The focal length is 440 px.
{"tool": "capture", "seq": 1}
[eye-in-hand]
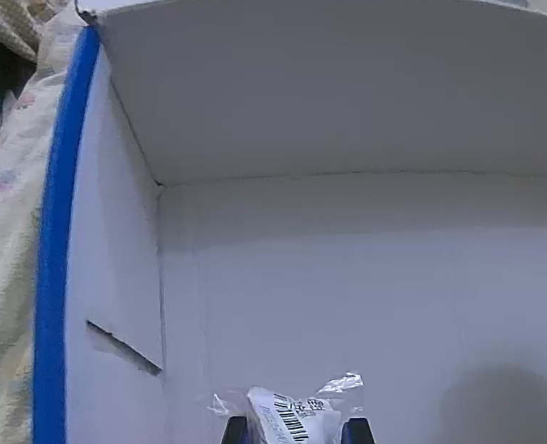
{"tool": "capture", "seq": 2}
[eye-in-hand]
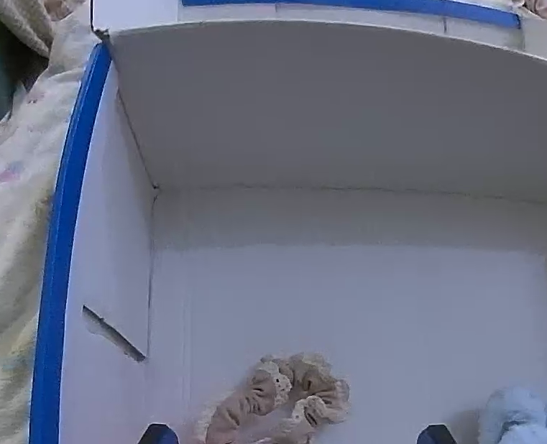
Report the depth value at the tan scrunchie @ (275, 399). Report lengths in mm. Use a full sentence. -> Relative to the camera, the tan scrunchie @ (275, 399) sits at a depth of 186 mm.
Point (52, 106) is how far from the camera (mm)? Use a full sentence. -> The distance between the lens and point (52, 106) is 394 mm.
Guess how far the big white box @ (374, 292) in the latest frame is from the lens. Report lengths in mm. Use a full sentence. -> The camera is separated from the big white box @ (374, 292) in the latest frame by 245 mm.
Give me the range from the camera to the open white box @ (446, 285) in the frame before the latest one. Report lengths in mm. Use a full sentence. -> By my estimate, the open white box @ (446, 285) in the frame before the latest one is 222 mm from the camera.
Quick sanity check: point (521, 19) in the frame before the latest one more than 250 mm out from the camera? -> no
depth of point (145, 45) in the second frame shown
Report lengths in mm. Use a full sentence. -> Point (145, 45) in the second frame shown has a depth from the camera of 175 mm.
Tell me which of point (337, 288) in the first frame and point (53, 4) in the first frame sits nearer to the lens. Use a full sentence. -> From the camera's viewpoint, the closer of point (337, 288) in the first frame and point (53, 4) in the first frame is point (337, 288) in the first frame.
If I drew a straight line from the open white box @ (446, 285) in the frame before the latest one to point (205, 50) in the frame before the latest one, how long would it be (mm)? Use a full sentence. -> The vector from the open white box @ (446, 285) in the frame before the latest one to point (205, 50) in the frame before the latest one has a length of 166 mm.
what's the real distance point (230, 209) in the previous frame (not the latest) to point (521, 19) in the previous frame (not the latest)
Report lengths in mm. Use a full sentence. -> The real-world distance between point (230, 209) in the previous frame (not the latest) and point (521, 19) in the previous frame (not the latest) is approximately 177 mm.
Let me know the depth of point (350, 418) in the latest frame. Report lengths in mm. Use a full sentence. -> From the lens, point (350, 418) in the latest frame is about 210 mm away.
